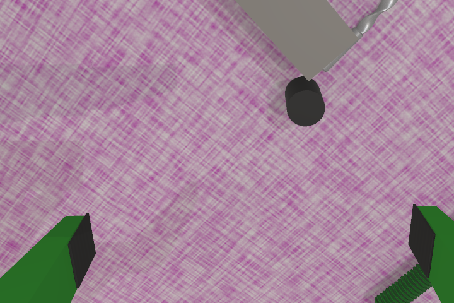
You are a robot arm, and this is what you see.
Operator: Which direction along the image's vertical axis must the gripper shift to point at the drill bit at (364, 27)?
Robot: up
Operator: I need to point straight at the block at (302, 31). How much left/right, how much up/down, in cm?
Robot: right 3.1, up 2.4
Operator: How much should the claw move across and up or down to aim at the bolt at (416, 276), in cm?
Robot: right 12.8, down 16.3
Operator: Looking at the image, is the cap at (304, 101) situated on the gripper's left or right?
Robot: right
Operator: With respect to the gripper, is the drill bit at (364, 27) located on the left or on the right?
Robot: right
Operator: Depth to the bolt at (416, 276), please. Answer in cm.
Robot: 37.0
